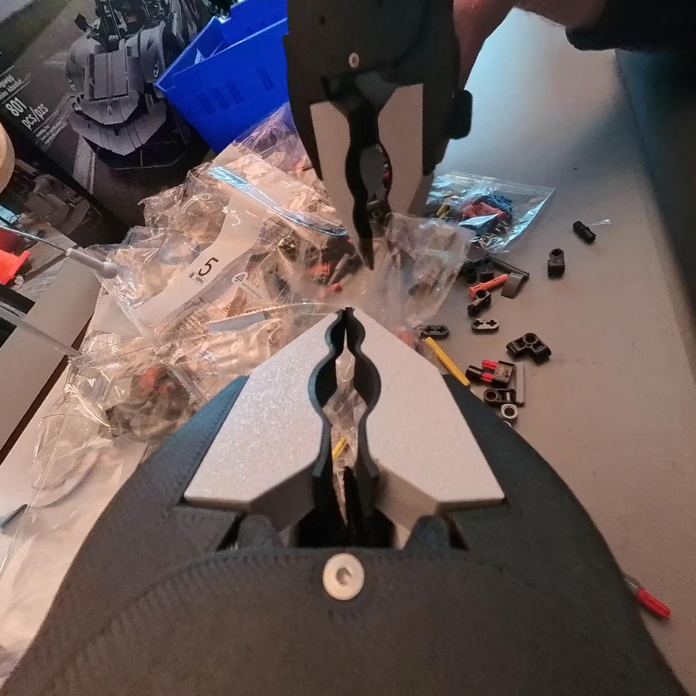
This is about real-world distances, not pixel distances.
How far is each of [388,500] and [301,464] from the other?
0.020 meters

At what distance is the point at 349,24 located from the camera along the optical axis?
0.156m

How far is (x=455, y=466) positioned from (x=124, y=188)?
501 mm

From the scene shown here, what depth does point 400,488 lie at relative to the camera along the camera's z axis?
6.7 centimetres

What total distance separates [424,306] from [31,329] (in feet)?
0.928

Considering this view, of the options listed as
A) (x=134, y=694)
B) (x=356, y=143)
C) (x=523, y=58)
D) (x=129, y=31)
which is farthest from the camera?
(x=129, y=31)

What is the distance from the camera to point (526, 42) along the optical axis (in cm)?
34.3

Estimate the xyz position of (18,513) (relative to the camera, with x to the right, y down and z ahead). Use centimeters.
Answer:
(-25.7, 12.9, 25.8)

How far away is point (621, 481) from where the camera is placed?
5.61 inches

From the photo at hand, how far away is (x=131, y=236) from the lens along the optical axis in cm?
36.3

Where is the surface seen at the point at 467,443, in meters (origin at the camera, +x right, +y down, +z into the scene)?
(0.027, 0.022, 0.075)

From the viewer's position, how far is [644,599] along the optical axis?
11.9cm

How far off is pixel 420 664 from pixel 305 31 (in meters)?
0.236

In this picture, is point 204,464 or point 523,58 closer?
point 204,464

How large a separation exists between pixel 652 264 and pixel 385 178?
17.2cm

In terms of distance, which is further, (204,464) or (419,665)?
(204,464)

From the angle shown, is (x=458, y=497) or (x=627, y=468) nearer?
(x=458, y=497)

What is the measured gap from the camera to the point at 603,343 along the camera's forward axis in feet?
0.566

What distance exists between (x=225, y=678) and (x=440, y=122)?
204mm

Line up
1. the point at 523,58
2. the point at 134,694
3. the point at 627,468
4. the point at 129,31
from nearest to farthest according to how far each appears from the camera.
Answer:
the point at 134,694 < the point at 627,468 < the point at 523,58 < the point at 129,31

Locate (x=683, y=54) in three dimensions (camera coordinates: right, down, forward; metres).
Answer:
(0.225, -0.196, 0.222)

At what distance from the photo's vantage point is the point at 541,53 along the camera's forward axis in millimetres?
322

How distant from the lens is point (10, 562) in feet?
0.777
